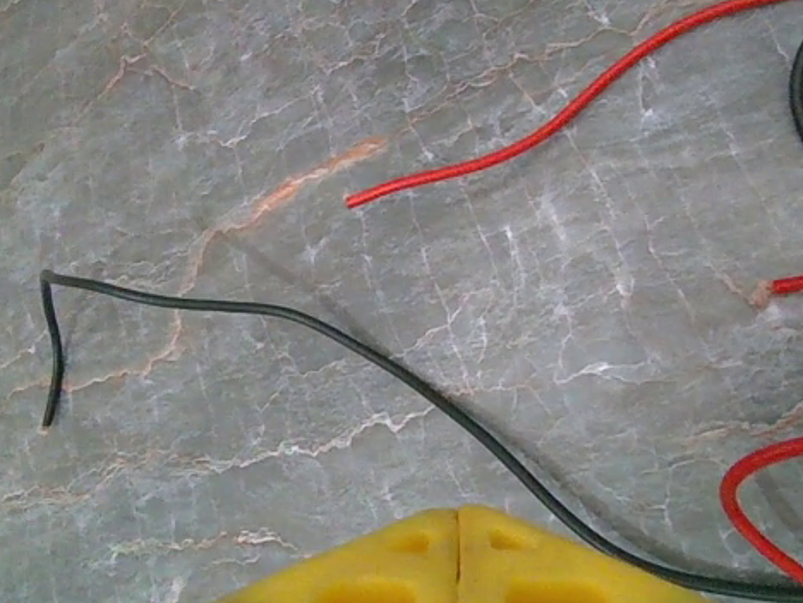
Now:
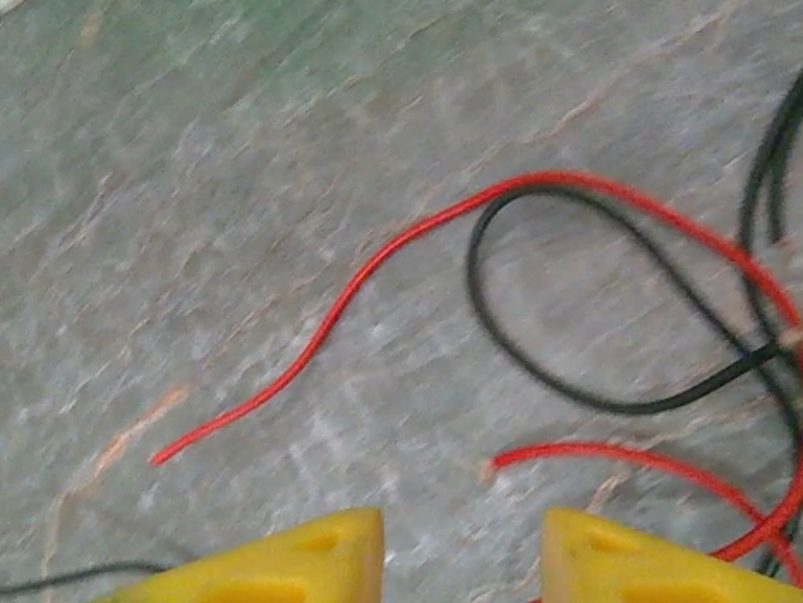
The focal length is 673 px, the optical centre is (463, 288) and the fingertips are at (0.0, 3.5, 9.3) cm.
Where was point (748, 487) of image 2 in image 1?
out of view
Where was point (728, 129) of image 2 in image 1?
out of view
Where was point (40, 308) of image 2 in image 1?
[224, 29]
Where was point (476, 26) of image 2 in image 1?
out of view
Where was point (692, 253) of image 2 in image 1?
out of view
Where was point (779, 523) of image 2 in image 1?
out of view
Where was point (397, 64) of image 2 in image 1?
out of view
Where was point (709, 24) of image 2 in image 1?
out of view
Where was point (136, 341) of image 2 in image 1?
[334, 80]
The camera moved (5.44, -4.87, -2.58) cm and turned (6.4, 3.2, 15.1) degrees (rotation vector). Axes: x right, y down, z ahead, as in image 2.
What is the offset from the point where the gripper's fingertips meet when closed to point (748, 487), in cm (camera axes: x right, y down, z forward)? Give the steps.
In image 1: out of view, so can't triangulate
Depth ≈ 15.9 cm
Right of the camera = (x − centre x) × depth ÷ focal length = (748 − 463) × 15.9 ÷ 673 = 6.7 cm
Down from the camera = (y − centre y) × depth ÷ focal length = (487 − 288) × 15.9 ÷ 673 = 4.7 cm
Offset = (right, down, depth) − fingertips = (6.7, 4.7, 15.9) − (0.0, 3.5, 9.3) = (6.7, 1.2, 6.6) cm
Would closing now pinch that exact spot? no
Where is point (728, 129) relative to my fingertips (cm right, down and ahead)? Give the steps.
In image 1: out of view, so can't triangulate
Depth ≈ 17.2 cm
Right of the camera = (x − centre x) × depth ÷ focal length = (728 − 463) × 17.2 ÷ 673 = 6.8 cm
Down from the camera = (y − centre y) × depth ÷ focal length = (129 − 288) × 17.2 ÷ 673 = -4.1 cm
Offset = (right, down, depth) − fingertips = (6.8, -4.1, 17.2) − (0.0, 3.5, 9.3) = (6.8, -7.6, 7.9) cm
Would closing now pinch that exact spot? no
